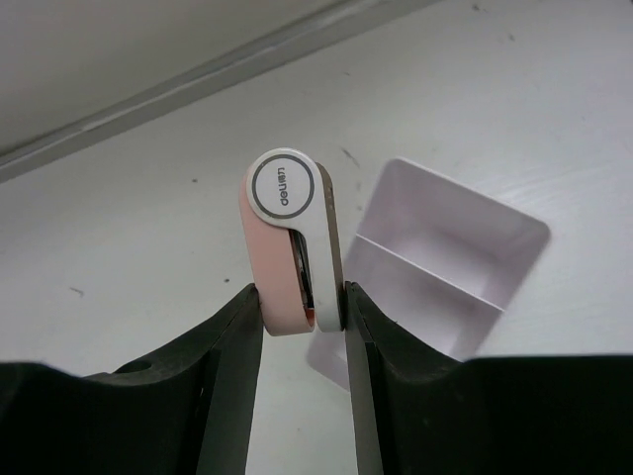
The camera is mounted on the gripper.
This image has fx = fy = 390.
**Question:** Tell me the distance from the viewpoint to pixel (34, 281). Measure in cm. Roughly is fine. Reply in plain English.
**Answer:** The depth of pixel (34, 281) is 45cm.

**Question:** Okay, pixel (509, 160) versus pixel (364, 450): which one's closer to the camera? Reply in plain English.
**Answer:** Checking pixel (509, 160) against pixel (364, 450), the one with less depth is pixel (364, 450).

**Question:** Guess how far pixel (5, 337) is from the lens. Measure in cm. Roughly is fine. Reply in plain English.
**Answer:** Relative to the camera, pixel (5, 337) sits at a depth of 45cm.

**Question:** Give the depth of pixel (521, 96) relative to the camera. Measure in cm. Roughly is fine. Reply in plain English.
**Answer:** Pixel (521, 96) sits 34cm from the camera.

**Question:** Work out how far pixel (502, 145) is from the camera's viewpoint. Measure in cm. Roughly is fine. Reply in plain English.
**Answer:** The estimated depth of pixel (502, 145) from the camera is 33cm.

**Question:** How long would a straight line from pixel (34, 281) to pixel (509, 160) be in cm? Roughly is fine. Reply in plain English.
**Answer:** Taking depth into account, pixel (34, 281) and pixel (509, 160) are 52cm apart.

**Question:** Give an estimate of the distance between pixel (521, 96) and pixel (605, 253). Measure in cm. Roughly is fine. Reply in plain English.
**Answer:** Measured point to point, pixel (521, 96) and pixel (605, 253) are 15cm apart.

